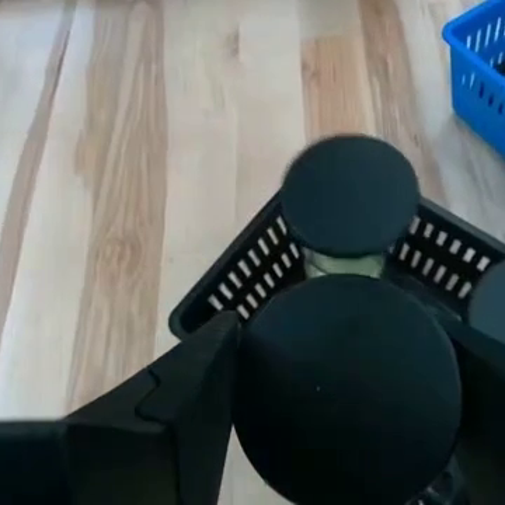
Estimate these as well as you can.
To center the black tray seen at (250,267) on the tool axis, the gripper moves 3.0 cm to the left and 2.4 cm down.
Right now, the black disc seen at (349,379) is 2.6 cm from the gripper tips.
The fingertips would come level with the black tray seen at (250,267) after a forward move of 10.0 cm.
